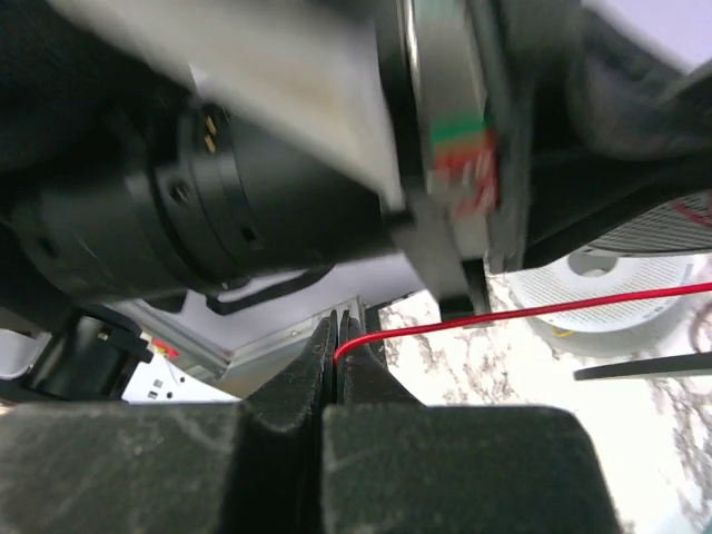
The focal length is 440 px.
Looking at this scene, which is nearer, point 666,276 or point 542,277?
point 666,276

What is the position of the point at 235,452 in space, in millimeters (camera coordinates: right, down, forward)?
(-10, 15, 35)

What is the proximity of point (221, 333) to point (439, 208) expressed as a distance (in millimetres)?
789

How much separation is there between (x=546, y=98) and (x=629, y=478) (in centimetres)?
50.6

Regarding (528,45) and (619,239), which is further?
(619,239)

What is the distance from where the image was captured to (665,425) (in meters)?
0.449

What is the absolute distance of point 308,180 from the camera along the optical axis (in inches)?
3.78

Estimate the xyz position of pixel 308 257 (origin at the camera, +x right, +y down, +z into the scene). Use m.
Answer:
(-0.013, -0.003, 0.111)

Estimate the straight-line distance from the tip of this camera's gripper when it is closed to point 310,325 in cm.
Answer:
64.4

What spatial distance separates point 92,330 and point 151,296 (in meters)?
0.294

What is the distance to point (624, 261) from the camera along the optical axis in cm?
50.0

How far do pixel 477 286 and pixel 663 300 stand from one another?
0.435 m

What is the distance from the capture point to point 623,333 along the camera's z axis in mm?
514

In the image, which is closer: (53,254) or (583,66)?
(583,66)

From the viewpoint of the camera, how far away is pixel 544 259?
0.459ft

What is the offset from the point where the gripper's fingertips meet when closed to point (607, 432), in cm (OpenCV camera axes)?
(27.7, 15.7, 32.1)

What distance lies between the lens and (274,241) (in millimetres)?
106

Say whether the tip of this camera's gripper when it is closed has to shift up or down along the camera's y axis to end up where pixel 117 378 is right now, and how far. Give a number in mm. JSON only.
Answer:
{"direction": "down", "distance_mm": 76}

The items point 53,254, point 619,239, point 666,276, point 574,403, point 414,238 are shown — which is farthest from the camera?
point 574,403

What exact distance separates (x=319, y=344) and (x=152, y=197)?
0.181 feet

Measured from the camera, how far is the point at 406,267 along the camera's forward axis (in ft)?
2.362

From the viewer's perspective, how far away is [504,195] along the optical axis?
7.1 cm

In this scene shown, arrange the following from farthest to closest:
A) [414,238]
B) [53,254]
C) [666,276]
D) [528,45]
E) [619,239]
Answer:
[666,276] → [619,239] → [53,254] → [414,238] → [528,45]

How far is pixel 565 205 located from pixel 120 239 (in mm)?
118

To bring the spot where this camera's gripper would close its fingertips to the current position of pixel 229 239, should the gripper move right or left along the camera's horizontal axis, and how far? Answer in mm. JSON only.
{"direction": "left", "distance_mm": 26}

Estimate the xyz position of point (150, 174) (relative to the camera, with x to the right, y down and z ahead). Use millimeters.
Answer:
(-50, -23, 104)

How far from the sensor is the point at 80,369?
0.354 meters
